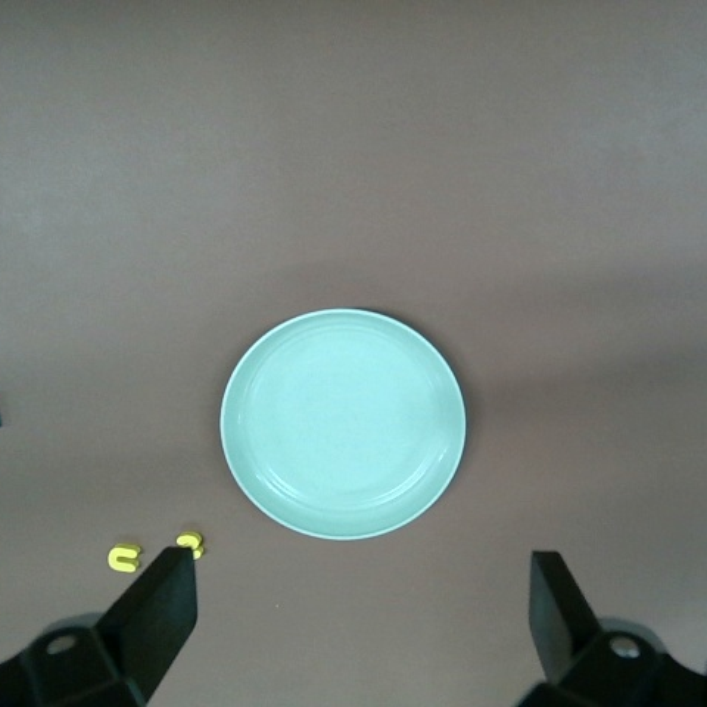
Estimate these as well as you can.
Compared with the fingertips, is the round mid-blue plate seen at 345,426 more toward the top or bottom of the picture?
Top.

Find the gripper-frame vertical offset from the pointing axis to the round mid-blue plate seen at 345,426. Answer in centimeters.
Down 3.7 centimeters.

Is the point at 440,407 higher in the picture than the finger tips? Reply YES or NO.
YES.

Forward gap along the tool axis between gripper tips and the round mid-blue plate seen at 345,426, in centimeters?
Approximately 31.8 centimeters.

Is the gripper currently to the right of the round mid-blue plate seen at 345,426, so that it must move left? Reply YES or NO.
YES.

